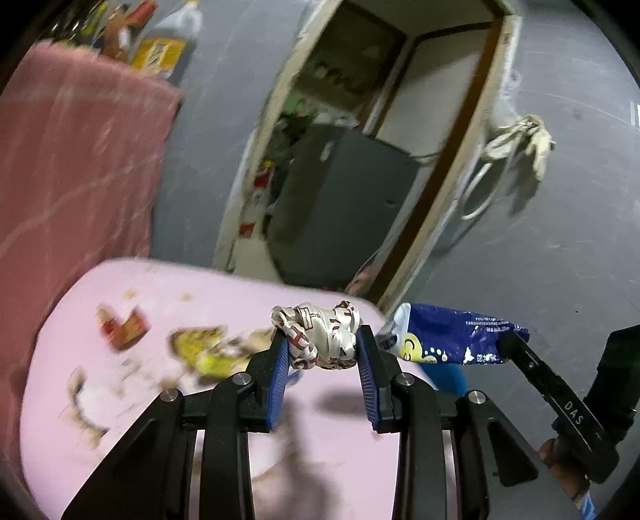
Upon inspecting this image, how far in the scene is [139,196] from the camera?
359 mm

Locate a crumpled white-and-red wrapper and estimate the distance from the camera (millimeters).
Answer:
[320, 334], 115 millimeters

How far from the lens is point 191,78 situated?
15.45 inches

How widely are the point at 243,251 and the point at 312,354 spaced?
141.5cm

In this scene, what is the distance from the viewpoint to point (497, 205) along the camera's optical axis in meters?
0.750

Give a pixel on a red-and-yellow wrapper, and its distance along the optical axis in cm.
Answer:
[122, 326], 14.6 cm

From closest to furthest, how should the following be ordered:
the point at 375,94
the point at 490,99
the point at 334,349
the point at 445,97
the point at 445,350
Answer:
1. the point at 334,349
2. the point at 445,350
3. the point at 490,99
4. the point at 445,97
5. the point at 375,94

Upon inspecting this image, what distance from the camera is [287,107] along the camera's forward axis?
4.713 feet

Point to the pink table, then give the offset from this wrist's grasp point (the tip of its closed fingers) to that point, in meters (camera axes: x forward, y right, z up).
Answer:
(340,400), offset (0.092, 0.020, -0.098)

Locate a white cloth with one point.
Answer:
(540, 147)

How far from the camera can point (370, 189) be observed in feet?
3.730

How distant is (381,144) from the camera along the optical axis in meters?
1.016

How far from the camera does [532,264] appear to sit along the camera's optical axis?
1.962 ft

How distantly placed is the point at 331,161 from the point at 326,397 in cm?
98.3

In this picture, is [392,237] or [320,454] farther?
[392,237]

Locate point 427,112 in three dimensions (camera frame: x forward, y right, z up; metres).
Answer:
(1.181, 0.653, 0.964)

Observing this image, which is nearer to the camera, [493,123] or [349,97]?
[493,123]

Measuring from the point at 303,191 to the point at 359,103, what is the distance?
1144 millimetres

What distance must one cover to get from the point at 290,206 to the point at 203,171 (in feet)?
2.612

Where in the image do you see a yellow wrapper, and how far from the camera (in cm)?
(204, 348), 18.0 cm

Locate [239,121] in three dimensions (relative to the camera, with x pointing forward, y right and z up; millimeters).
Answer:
(505, -203, 366)

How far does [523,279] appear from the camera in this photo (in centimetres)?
62.4
